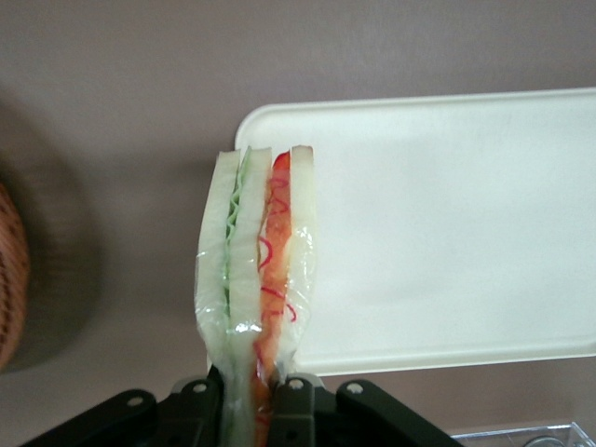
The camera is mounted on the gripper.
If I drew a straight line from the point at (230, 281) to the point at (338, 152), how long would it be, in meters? 0.211 meters
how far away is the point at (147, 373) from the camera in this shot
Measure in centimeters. 38.2 centimeters
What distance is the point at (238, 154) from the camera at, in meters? 0.169 meters
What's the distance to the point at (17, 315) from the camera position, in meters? 0.288 meters
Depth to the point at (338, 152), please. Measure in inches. 12.3 inches
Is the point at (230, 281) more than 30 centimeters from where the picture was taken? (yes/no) No
